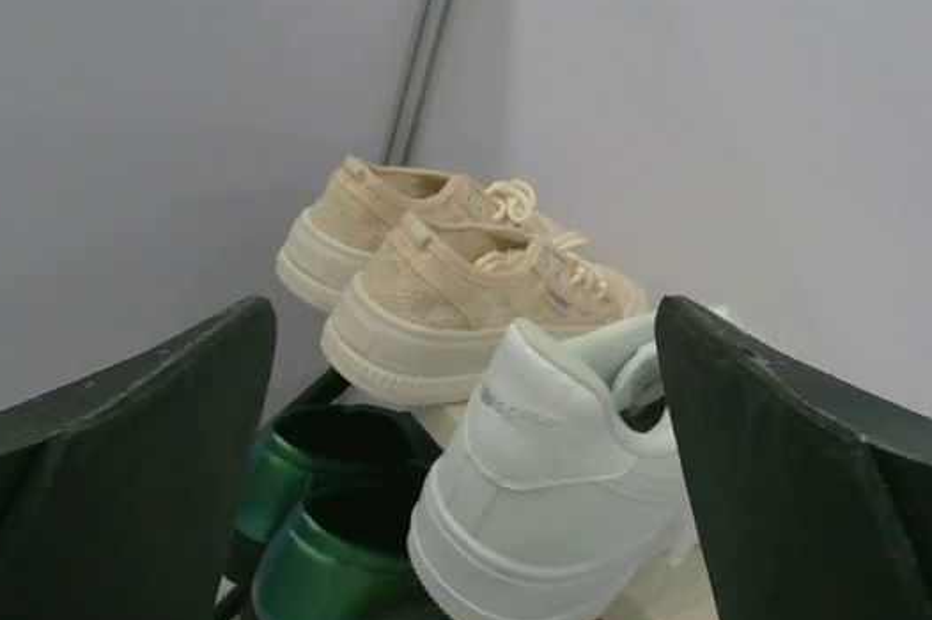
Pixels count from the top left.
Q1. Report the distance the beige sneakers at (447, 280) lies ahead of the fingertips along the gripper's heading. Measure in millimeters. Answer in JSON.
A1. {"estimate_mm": 123}

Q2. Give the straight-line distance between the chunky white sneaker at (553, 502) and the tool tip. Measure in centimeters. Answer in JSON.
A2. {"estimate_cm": 11.2}

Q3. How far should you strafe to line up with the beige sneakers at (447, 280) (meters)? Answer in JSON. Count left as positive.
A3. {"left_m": 0.013}

